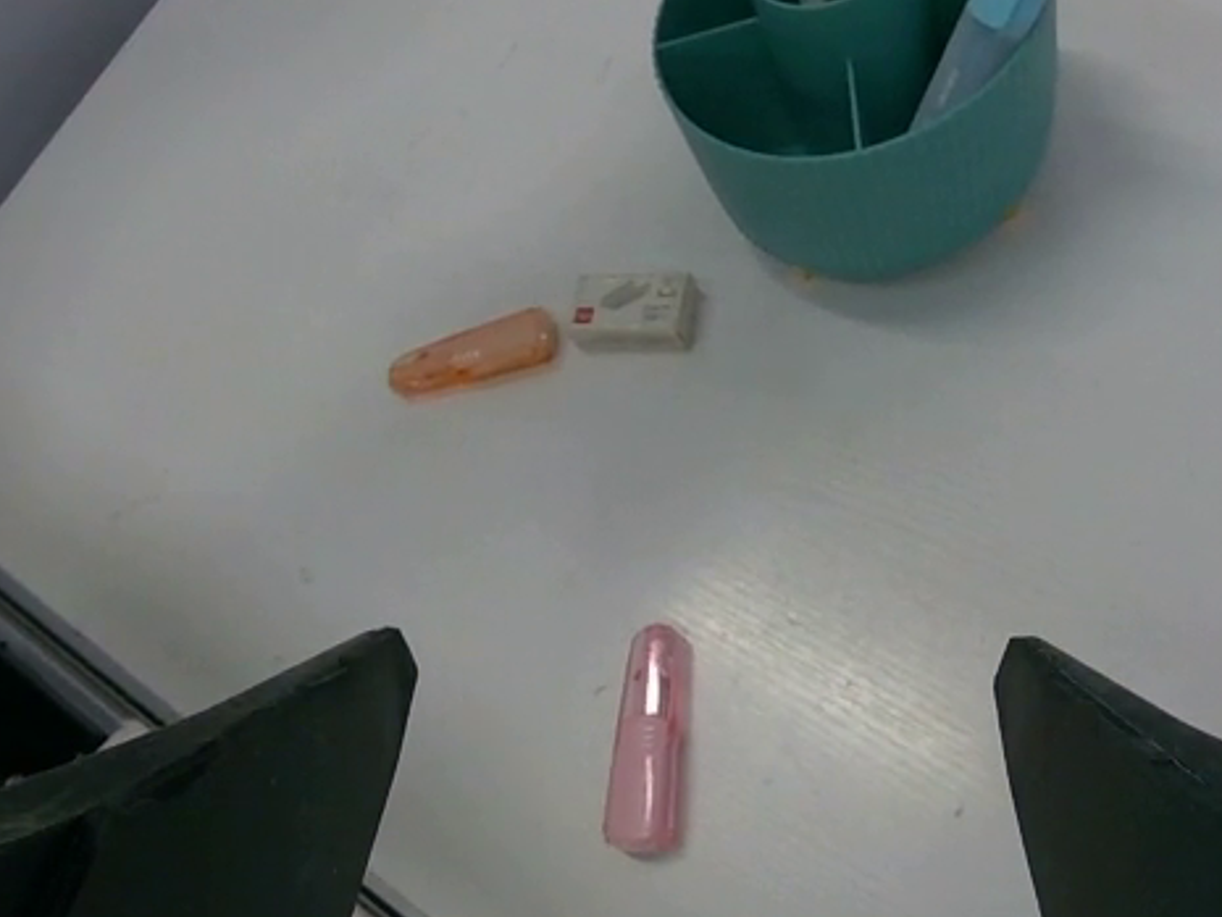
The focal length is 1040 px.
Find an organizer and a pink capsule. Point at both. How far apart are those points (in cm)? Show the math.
Organizer: pixel (860, 156), depth ≈ 34.5 cm
Pink capsule: pixel (650, 737), depth ≈ 38.3 cm
Gap across the image ≈ 21.5 cm
Depth gap = 38.3 - 34.5 = 3.8 cm
Distance = sqrt(gap across the image^2 + depth gap^2) = sqrt(21.5^2 + 3.8^2) = 21.8 cm
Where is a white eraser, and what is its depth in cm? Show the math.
Pixel: (639, 306)
Opposite edges: (574, 311), (697, 311)
Size in the image = 697 - 574 = 123 px
Actual size ≈ 5.6 cm
Distance = focal length * actual size / size in the image = 1040 * 5.6 / 123 = 47.3 cm
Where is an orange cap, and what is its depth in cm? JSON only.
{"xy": [474, 353], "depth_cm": 47.3}
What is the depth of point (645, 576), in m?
0.421
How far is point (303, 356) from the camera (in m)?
0.524
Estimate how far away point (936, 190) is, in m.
0.368
